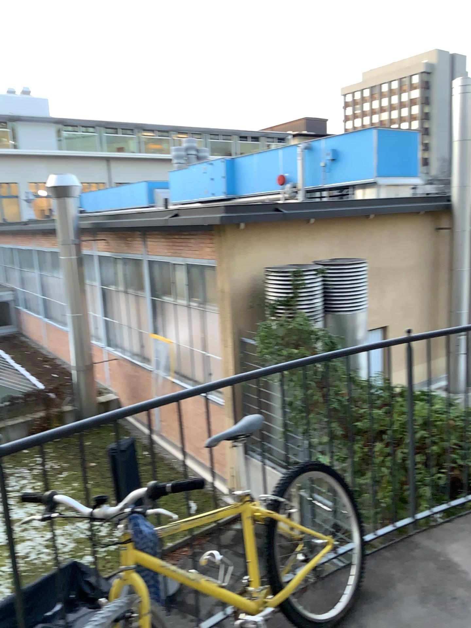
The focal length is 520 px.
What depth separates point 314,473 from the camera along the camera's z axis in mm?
2252

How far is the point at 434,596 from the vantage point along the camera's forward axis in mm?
2201

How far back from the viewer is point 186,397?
1.95 m

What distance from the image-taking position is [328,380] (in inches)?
92.3

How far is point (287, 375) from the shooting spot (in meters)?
2.21

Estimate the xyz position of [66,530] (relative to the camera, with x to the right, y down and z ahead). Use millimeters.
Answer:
(-536, 710, 1658)

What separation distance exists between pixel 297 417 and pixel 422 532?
101 cm

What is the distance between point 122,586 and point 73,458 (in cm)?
40

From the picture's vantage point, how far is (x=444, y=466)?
9.16 ft

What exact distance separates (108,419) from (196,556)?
63 centimetres

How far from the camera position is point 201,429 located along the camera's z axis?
6.42 feet

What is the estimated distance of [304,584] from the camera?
2.22 meters

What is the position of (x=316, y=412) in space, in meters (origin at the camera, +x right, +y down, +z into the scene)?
(0.37, 0.47, 2.32)

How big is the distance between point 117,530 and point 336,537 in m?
0.95

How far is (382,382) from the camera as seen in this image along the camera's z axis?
8.23 ft

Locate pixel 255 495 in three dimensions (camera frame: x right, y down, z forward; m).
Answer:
(0.08, 0.72, 1.98)

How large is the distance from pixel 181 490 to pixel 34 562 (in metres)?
0.53
